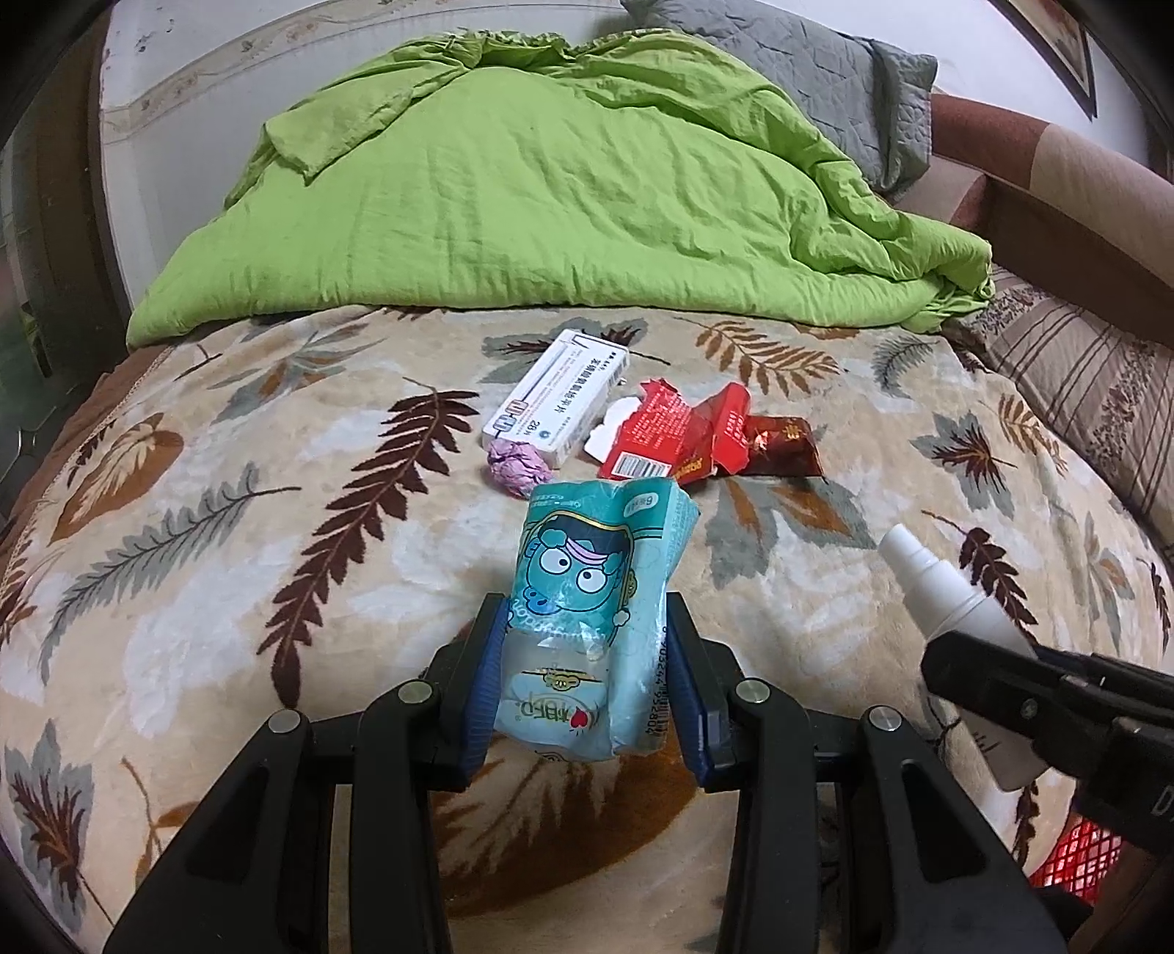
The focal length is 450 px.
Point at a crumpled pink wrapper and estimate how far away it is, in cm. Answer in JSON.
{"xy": [518, 467], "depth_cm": 23.1}
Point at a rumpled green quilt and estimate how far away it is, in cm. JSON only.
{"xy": [558, 191], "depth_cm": 44.8}
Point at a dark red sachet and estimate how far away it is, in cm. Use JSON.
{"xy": [782, 445], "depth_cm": 24.4}
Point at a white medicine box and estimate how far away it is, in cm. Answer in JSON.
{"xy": [562, 397], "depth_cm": 27.6}
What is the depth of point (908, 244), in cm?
43.9
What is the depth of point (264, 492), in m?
0.215
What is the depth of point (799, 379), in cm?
34.0
